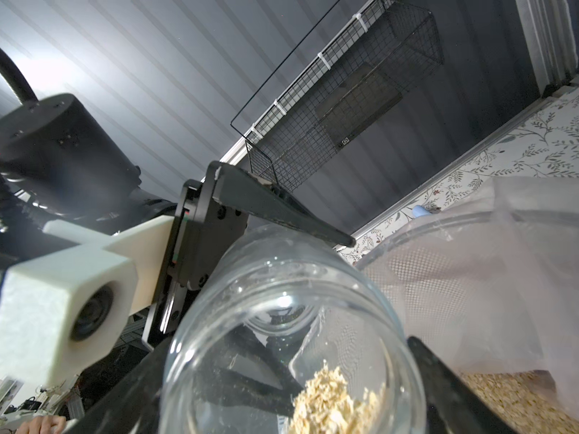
1. What's the z-distance of point (68, 170) from the camera? No need to be exact.
About 5 inches.
2. What's the z-distance of point (567, 169) from the camera? No need to be exact.
About 16 inches.
3. What's the z-distance of point (446, 110) from the camera? No need to be exact.
About 22 inches.
4. What's the z-distance of point (99, 94) from the camera? No need to be exact.
About 21 inches.
5. What's the z-distance of point (269, 100) from the camera? No need to be exact.
About 21 inches.
6. What's the z-distance of point (5, 289) from the camera? No need to be exact.
About 3 inches.
7. I'd like to know the distance between point (446, 110) and point (99, 94). No need to be exact.
~31 inches
